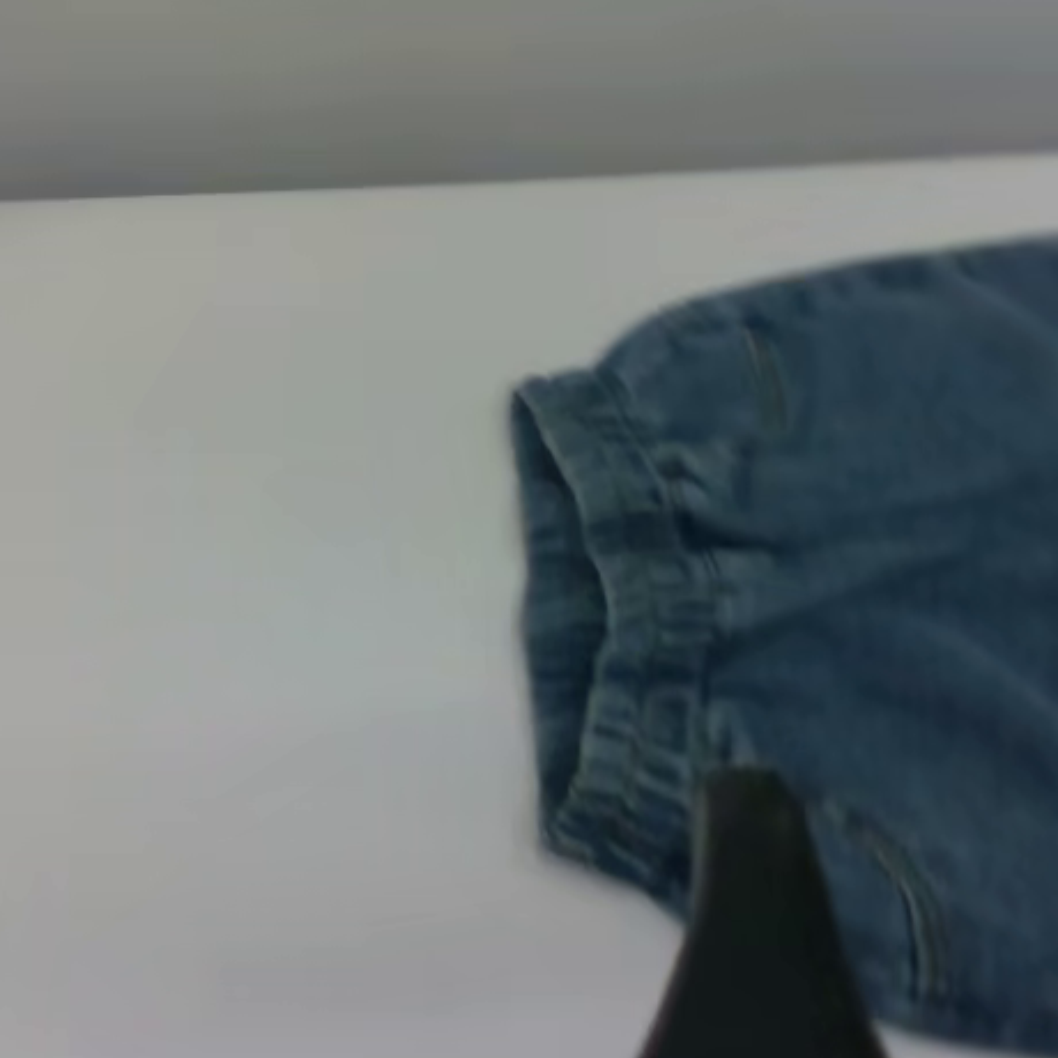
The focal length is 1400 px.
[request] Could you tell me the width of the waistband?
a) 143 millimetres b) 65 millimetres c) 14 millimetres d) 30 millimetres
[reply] b
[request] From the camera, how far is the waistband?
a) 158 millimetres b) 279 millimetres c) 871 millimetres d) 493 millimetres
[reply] d
